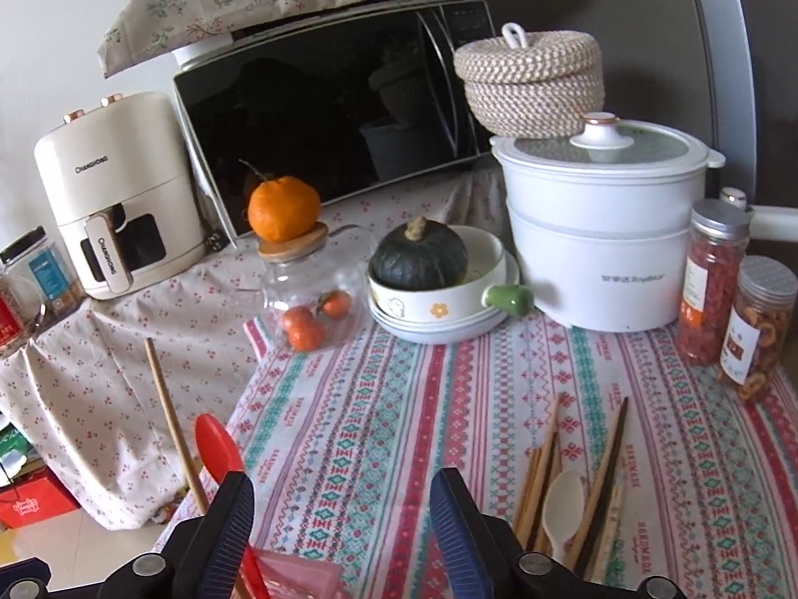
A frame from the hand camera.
Trimming the image from the top edge downward, which of the squash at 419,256 or the red spoon at 218,449 stays visible longer?
the red spoon
Which image direction, left or right, takes a centred tool toward the red spoon at 218,449?
left
If an editor dragged the two together until they overlapped, respecting occlusion by depth, which of the squash or the white spoon at 564,506 would stay fully visible?
the white spoon
To keep the white spoon at 564,506 in view, which half of the photo should you cover, the right or left?
left
Which way would a fan aimed from the squash at the red spoon at 218,449 push the air, right or left as seen by the camera?
left
In a copy of this image mirrored top-to-bottom, is the squash to the right or left of the white spoon at 564,506?
left
